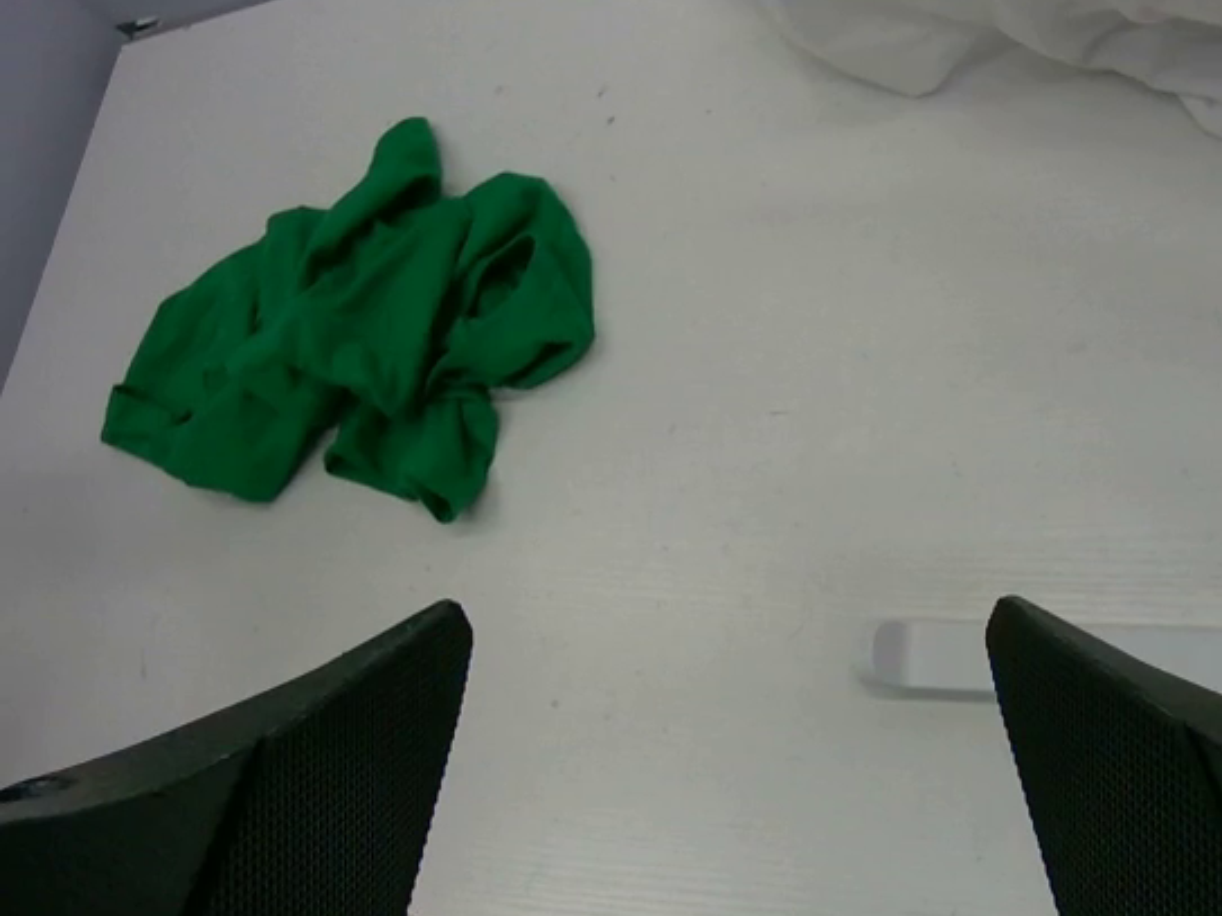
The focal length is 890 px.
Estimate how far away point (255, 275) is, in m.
0.628
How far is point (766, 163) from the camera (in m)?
0.528
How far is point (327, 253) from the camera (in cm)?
53.8
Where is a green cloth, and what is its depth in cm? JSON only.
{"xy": [376, 316], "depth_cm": 52.2}
